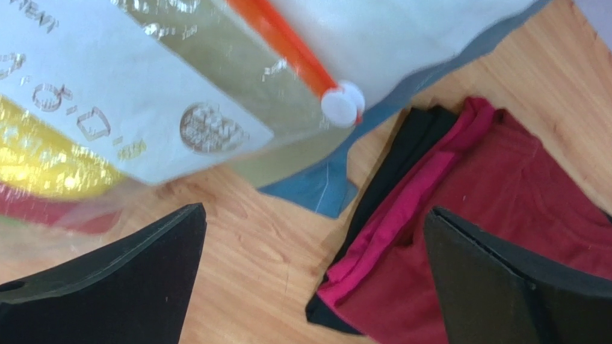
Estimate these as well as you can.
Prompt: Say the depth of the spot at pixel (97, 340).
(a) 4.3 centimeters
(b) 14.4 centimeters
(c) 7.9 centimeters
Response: (c)

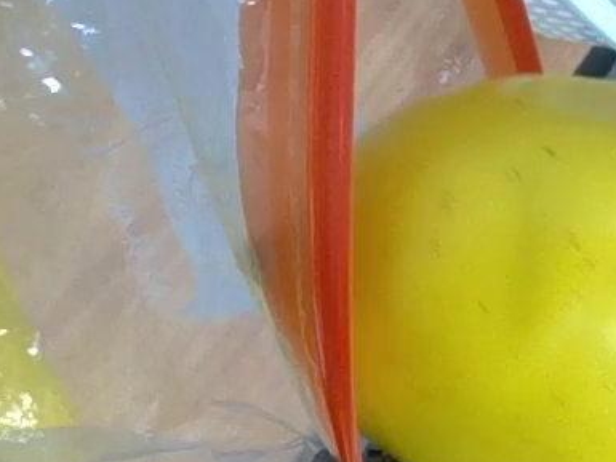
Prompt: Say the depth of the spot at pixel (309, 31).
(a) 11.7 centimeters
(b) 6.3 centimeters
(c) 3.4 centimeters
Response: (a)

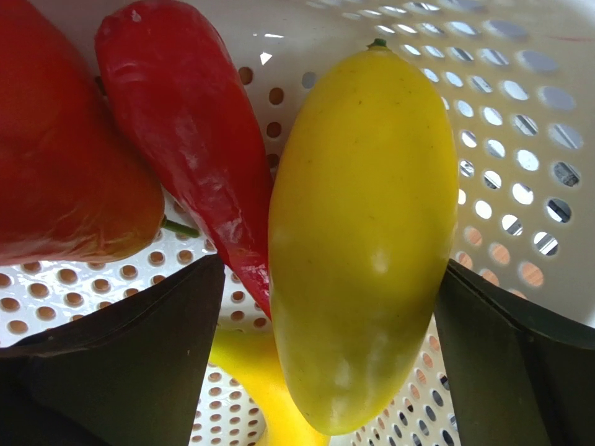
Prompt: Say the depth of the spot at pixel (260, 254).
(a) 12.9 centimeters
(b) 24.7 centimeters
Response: (a)

